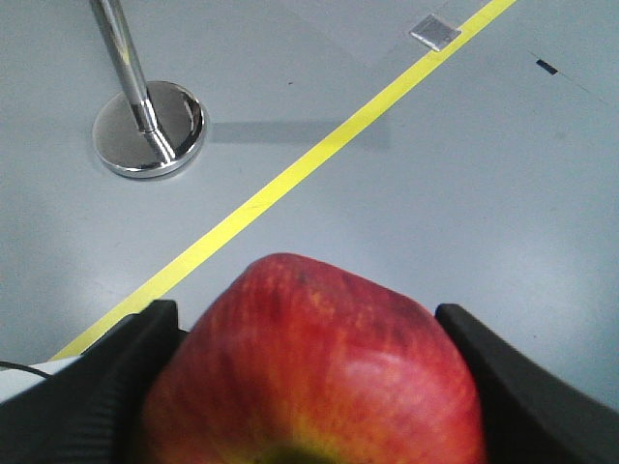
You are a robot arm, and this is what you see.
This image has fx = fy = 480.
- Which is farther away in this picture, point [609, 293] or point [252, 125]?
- point [252, 125]
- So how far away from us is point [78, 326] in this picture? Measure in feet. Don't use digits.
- four feet
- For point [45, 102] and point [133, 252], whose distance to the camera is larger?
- point [45, 102]
